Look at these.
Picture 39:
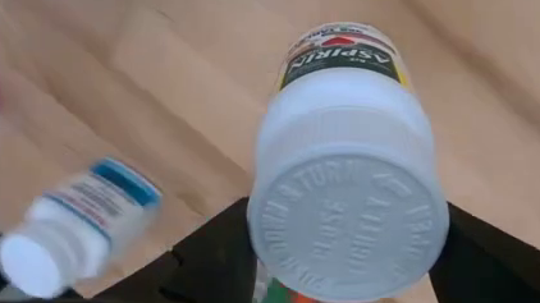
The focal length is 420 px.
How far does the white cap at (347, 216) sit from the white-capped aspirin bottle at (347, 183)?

0.8cm.

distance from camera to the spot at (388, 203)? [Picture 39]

8.3cm.

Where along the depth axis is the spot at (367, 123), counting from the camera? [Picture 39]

8.6cm.

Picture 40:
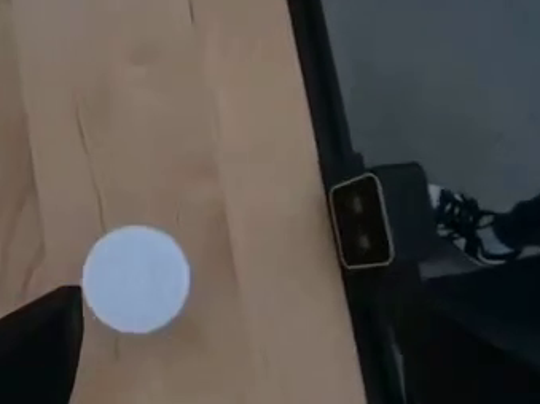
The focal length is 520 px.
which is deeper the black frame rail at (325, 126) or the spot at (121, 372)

The black frame rail at (325, 126).

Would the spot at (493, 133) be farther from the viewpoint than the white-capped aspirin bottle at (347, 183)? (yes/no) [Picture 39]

Yes.

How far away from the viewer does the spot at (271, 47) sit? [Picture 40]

29.8cm.

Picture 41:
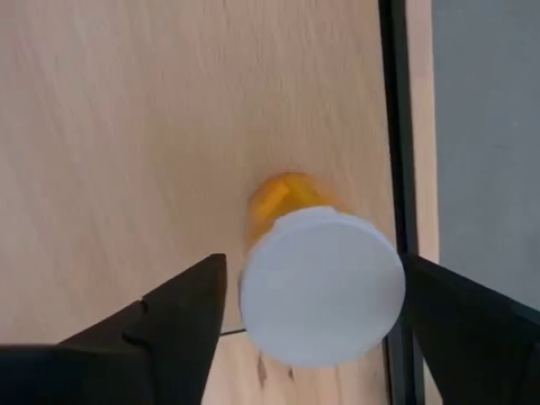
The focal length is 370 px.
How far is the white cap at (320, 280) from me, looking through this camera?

9.4cm.

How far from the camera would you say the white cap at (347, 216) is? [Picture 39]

8.6cm.

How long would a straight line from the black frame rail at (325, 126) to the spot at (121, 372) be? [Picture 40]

17.2cm.

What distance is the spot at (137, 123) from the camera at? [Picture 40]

26.6cm.

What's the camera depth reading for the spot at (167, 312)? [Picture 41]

7.0cm.

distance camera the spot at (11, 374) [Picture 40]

6.8cm.

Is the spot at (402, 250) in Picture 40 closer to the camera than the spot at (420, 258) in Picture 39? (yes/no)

No.

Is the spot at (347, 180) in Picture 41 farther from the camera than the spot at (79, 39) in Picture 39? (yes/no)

No.

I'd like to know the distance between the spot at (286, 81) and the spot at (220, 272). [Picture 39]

6.0cm.

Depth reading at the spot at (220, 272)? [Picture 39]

7.3cm.

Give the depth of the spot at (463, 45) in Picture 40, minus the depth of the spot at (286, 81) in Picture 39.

125.0cm.

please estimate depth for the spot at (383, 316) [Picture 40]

27.9cm.

